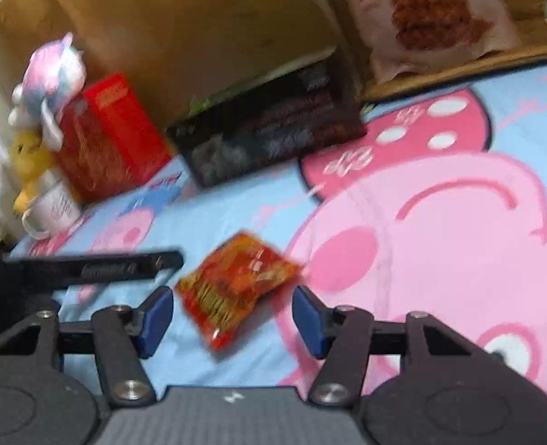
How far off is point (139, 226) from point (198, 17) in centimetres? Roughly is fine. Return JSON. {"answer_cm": 35}
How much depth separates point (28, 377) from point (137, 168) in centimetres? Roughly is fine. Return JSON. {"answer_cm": 49}
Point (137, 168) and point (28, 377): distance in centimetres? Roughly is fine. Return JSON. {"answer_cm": 54}
